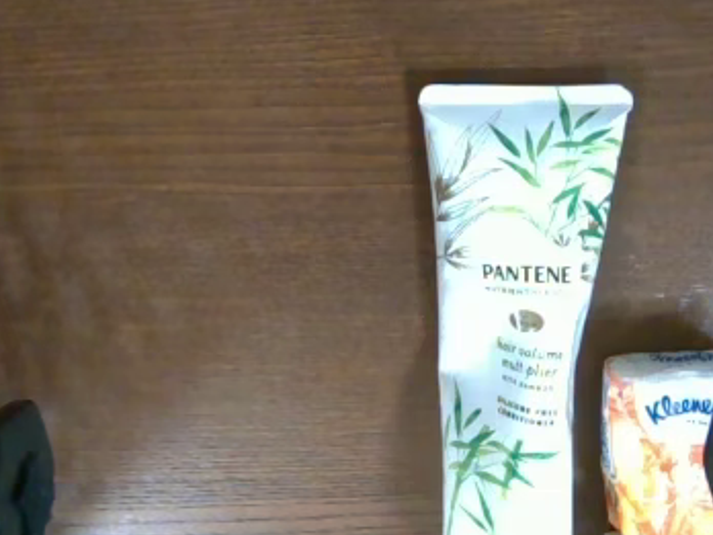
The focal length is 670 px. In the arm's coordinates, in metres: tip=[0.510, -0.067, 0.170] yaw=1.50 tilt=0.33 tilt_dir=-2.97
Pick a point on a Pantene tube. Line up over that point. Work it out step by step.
Pantene tube: pixel (525, 142)
Going straight down, the gripper lands at: (416, 222)
Error right in the image ~ 0.040 m
Error up in the image ~ 0.034 m
Image right, in the arm's axes = (cos(yaw), sin(yaw)) = (cos(1.50), sin(1.50)) = (0.071, 0.997)
Image up, in the arm's axes = (-sin(yaw), cos(yaw)) = (-0.997, 0.071)
Move = error right * image right + error up * image up = 0.040 * (0.071, 0.997) + 0.034 * (-0.997, 0.071) = (-0.031, 0.042) m
Target = tip + move = (0.510, -0.067) + (-0.031, 0.042) = (0.479, -0.025) m
Length of the move = sqrt((-0.031)**2 + 0.042**2) = 0.052 m
Already lined up (within 0.02 m)? 0.052 >= 0.02, so no
